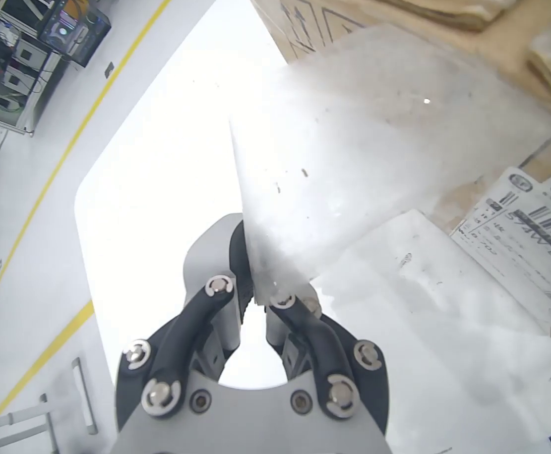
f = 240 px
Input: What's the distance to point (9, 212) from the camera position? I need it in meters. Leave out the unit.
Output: 2.353
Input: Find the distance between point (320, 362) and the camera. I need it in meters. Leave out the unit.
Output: 0.066
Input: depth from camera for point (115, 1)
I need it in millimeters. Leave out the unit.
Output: 1867
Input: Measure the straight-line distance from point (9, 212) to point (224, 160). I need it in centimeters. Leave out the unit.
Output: 370.7
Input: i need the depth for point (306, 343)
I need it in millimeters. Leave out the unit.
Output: 73
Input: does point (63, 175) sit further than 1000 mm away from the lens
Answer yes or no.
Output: Yes.
